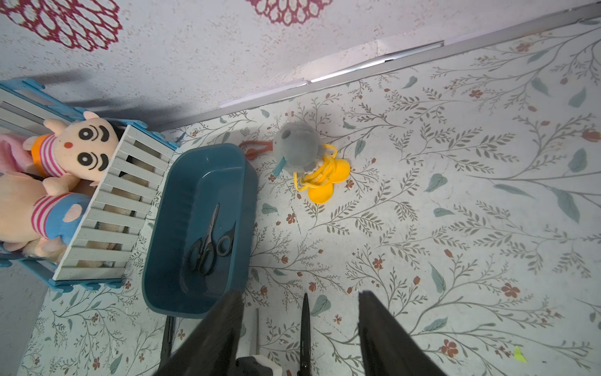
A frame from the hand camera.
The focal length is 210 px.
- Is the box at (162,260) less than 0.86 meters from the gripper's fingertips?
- Yes
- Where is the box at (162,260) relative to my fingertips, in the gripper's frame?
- Left 0.233 meters, then down 0.180 meters, then forward 0.201 meters
